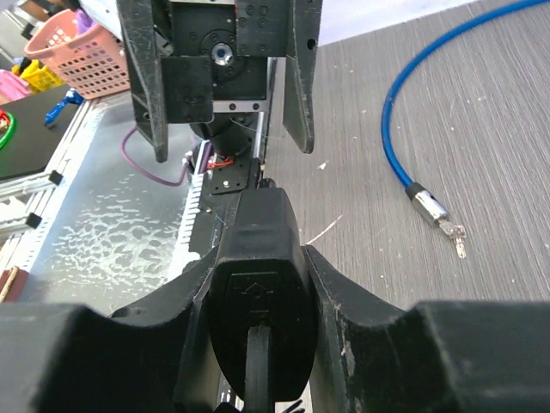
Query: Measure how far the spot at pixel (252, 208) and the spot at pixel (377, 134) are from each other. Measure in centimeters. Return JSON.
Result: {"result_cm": 44.3}
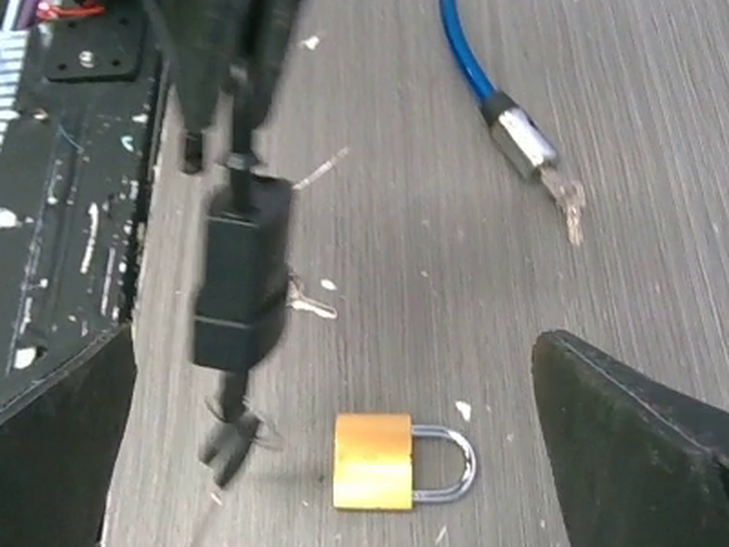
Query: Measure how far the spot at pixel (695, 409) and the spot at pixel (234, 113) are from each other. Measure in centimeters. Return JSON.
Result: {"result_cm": 14.1}
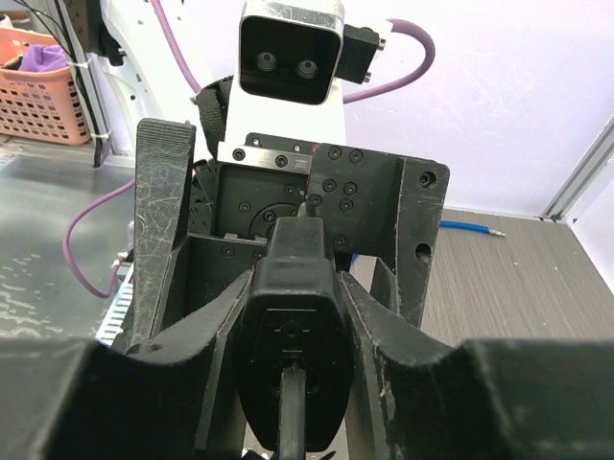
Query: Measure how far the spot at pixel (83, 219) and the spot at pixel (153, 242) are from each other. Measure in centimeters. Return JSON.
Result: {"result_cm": 62.4}
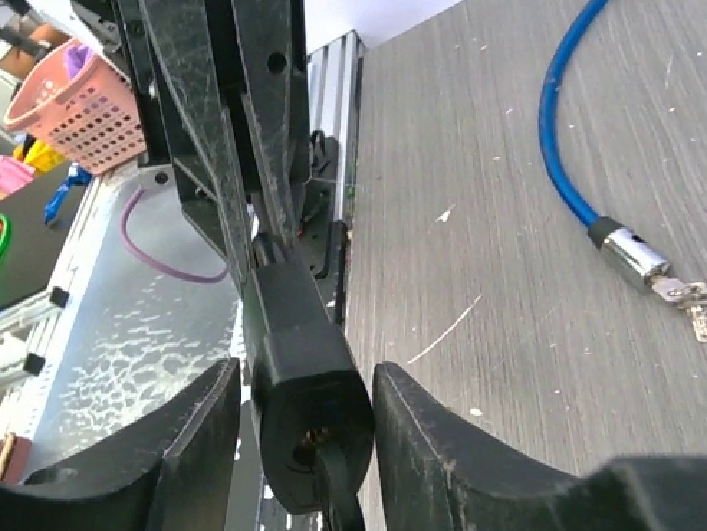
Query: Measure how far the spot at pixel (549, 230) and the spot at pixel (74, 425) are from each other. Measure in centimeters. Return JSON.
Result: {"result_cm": 57.6}
